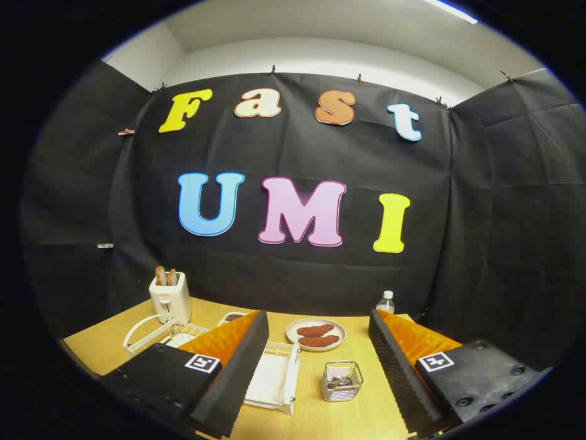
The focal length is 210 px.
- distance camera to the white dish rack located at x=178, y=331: 20 inches
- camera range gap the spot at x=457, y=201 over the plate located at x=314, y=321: 6 inches
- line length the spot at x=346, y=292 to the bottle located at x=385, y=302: 12 inches
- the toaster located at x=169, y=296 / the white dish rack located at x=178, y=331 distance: 6 inches
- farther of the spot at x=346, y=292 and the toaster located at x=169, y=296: The spot at x=346, y=292
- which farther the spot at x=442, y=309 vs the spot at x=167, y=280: The spot at x=442, y=309
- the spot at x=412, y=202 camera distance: 33 inches
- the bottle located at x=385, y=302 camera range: 21 inches
